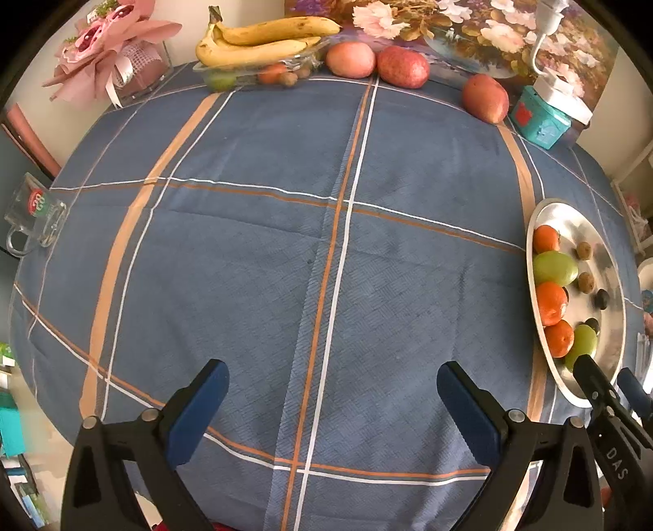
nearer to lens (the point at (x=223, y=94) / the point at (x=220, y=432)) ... The point at (x=220, y=432)
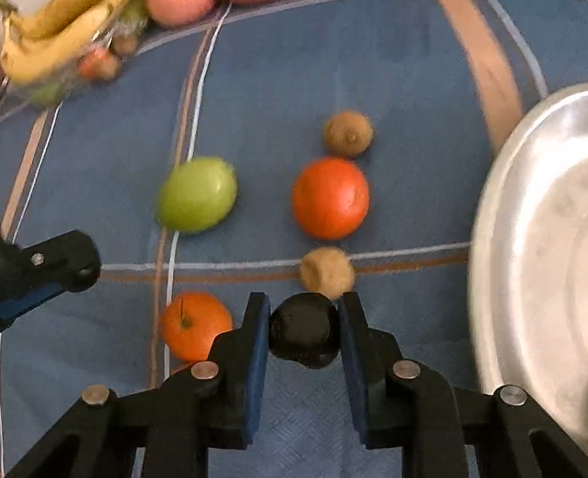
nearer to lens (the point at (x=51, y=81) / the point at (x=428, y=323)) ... The point at (x=428, y=323)
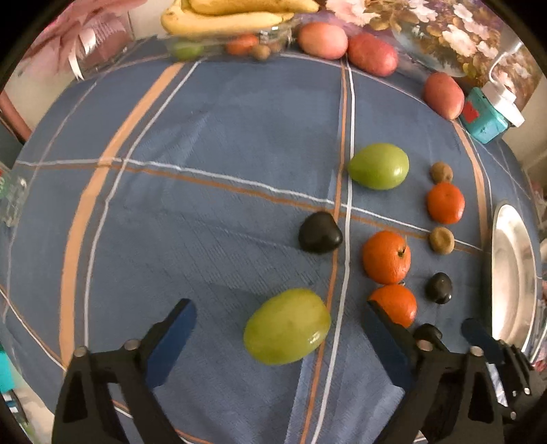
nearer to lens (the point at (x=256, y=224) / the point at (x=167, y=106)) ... The point at (x=256, y=224)
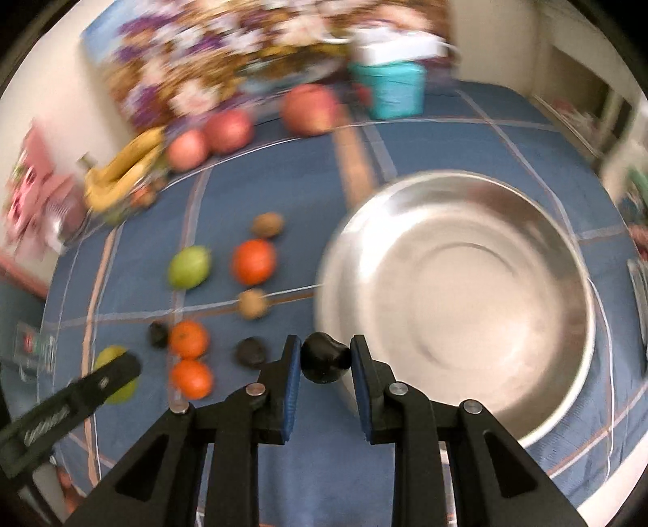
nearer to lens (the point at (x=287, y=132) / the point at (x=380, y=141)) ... The point at (x=380, y=141)
